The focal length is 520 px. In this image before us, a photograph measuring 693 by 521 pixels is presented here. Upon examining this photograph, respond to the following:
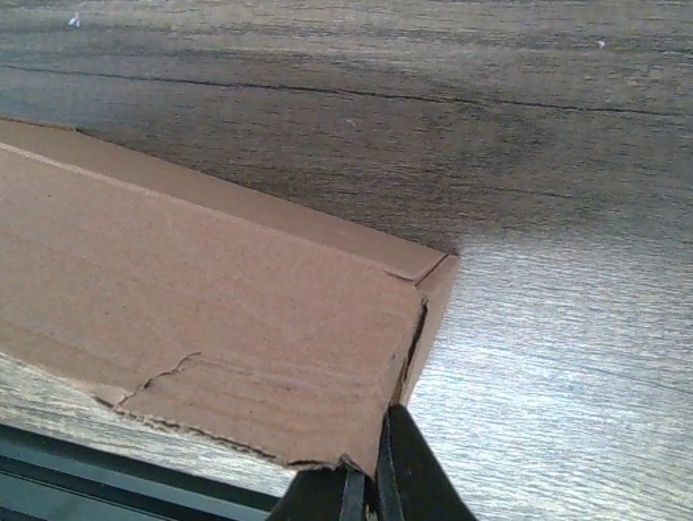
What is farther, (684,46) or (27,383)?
(27,383)

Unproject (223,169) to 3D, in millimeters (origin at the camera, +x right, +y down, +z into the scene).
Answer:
(-51, -38, 215)

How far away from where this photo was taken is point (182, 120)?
0.22m

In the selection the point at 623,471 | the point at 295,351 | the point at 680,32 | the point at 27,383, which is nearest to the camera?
the point at 295,351

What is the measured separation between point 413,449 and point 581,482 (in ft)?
0.51

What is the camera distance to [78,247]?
0.11 m

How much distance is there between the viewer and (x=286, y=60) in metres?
0.20

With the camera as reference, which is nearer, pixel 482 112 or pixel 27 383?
pixel 482 112

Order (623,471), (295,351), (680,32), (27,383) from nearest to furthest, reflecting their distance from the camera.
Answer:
(295,351)
(680,32)
(623,471)
(27,383)

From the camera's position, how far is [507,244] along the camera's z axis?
188mm

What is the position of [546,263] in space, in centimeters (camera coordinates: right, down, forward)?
(7.3, 0.1, 18.5)

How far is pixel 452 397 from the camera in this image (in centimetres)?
20.3

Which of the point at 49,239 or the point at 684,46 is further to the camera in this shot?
the point at 684,46

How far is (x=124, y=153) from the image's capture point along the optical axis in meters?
0.20

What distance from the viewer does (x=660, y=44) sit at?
0.16 m

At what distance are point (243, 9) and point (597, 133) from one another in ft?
0.47

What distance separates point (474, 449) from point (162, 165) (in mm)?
167

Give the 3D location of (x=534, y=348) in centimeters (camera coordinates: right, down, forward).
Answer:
(7.1, 3.3, 19.1)

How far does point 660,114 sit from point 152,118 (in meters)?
0.20

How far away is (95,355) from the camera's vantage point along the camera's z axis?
0.286ft

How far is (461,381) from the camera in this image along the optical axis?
201 mm

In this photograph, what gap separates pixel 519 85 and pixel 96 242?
14.5 cm

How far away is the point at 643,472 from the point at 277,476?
0.489ft
